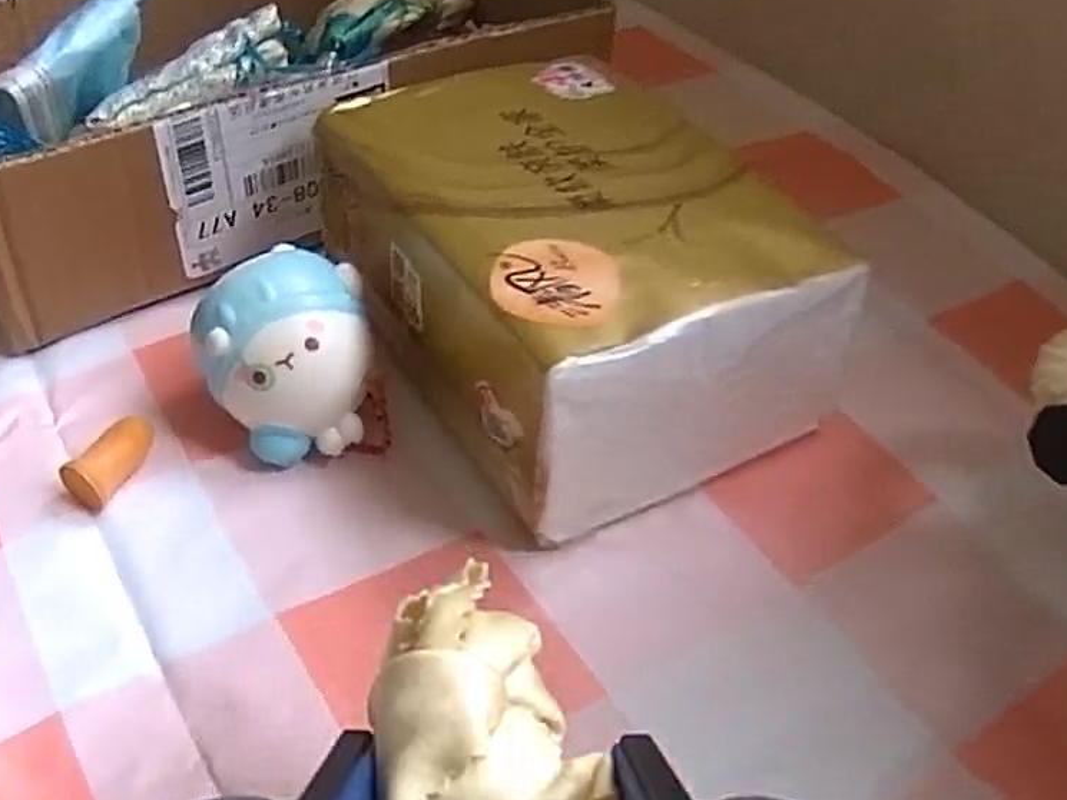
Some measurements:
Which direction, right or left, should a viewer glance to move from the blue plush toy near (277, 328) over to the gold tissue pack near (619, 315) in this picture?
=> right
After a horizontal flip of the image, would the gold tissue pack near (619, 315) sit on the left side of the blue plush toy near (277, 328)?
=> yes
